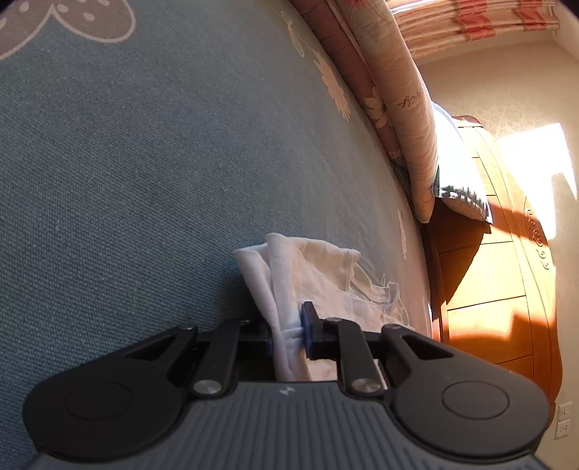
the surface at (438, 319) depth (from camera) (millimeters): 937
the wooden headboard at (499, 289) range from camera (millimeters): 854
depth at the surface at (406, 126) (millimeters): 661
